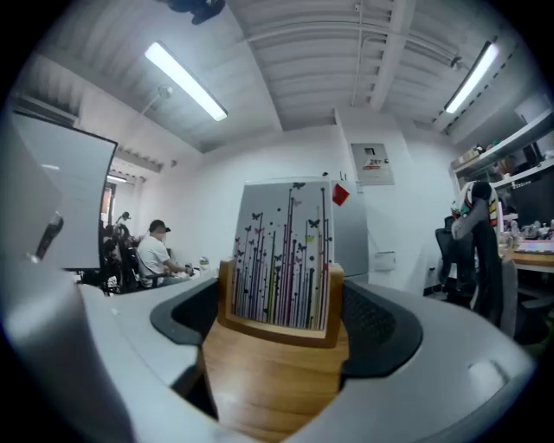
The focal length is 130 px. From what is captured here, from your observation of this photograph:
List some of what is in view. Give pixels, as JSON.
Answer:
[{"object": "card stand", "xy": [279, 332]}]

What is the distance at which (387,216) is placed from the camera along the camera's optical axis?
126.8 cm

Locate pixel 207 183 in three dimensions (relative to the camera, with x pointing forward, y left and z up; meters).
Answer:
(2.293, 1.362, 0.701)

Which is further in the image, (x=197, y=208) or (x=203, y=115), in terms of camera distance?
(x=197, y=208)

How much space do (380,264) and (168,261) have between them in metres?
2.503

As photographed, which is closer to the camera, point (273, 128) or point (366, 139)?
point (366, 139)

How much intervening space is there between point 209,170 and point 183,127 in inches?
37.60

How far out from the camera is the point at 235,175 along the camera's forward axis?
6.965ft

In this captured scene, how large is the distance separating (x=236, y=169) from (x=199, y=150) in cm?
106.9

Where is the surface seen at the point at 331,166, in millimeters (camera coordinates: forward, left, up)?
(1688, -757, 755)

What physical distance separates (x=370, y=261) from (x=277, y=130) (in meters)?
2.370

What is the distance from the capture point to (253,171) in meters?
2.029

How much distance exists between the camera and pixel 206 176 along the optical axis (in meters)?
2.324

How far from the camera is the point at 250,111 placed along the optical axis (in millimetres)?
1670

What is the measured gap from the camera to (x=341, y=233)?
1.060m

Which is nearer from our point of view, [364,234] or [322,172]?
[364,234]

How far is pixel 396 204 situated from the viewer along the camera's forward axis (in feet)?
4.099

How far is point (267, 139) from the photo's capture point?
6.656 feet
